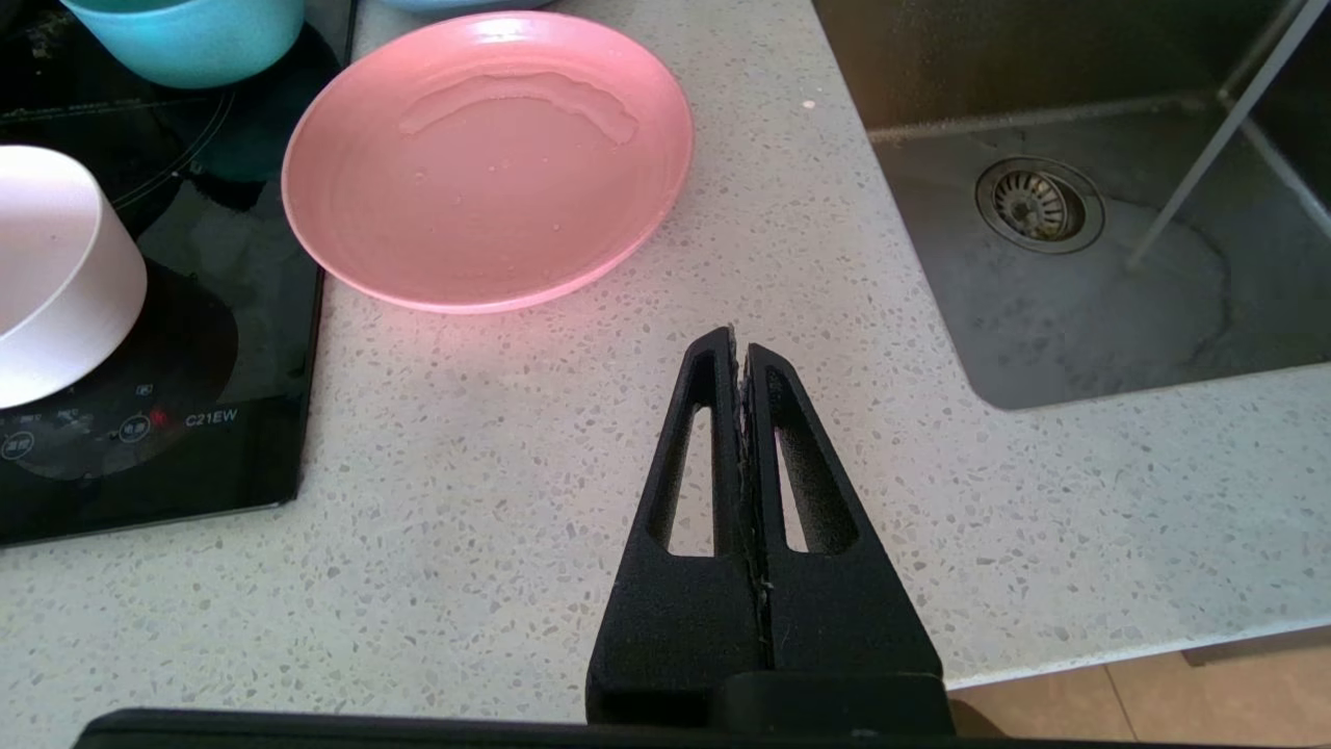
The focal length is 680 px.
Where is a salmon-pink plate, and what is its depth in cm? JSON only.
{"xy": [488, 155], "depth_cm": 36.8}
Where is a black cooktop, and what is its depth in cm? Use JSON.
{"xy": [156, 417], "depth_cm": 29.6}
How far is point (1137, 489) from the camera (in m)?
0.273
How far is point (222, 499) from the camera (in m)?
0.276
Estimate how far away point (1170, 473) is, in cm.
27.6
